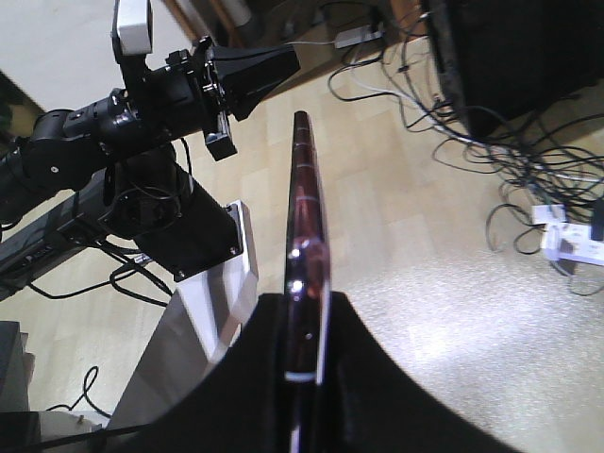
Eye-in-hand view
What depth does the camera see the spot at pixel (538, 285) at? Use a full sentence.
From the lens, the spot at pixel (538, 285) is about 1152 mm away.

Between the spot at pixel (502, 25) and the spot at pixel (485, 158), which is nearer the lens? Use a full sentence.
Depth-wise, of the spot at pixel (485, 158) and the spot at pixel (502, 25), the nearer is the spot at pixel (502, 25).

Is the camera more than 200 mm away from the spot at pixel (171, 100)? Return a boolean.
true

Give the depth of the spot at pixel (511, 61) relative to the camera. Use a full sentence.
The distance from the camera to the spot at pixel (511, 61) is 1260 mm.

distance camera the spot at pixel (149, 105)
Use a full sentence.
The spot at pixel (149, 105) appears at a camera distance of 387 mm.

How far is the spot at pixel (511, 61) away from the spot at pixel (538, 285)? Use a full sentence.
Measured point to point, the spot at pixel (511, 61) and the spot at pixel (538, 285) are 592 mm apart.

